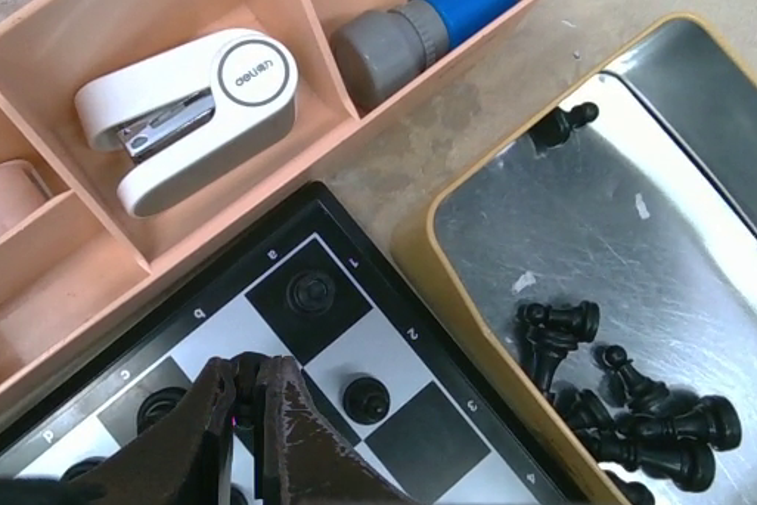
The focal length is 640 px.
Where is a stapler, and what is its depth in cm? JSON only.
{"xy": [192, 111], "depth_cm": 18.6}
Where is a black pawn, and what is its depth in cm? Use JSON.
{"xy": [366, 396], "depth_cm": 20.9}
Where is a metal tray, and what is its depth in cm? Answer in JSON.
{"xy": [683, 219], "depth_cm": 23.8}
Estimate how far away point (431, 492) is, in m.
0.212
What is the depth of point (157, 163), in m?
0.180
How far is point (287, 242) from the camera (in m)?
0.217
